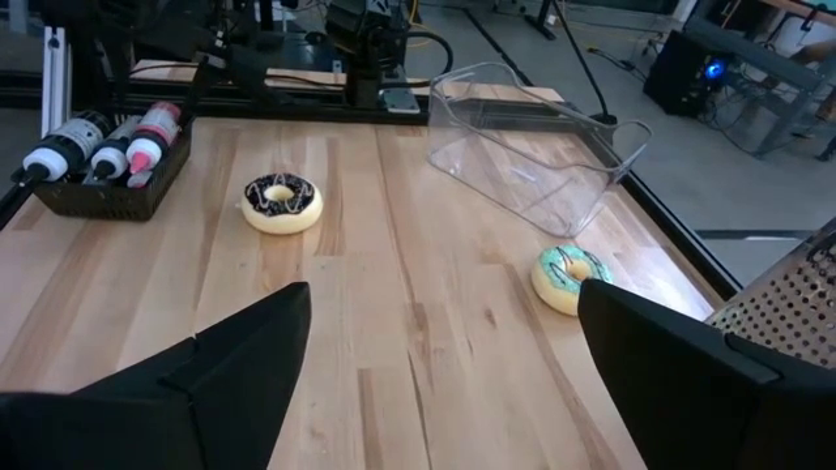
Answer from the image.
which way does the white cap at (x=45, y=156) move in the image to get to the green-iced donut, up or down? down
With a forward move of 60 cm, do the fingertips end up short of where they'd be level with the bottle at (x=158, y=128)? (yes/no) no
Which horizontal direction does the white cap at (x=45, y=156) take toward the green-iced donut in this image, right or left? right
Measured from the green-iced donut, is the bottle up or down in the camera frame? up
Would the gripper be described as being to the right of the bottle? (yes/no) yes
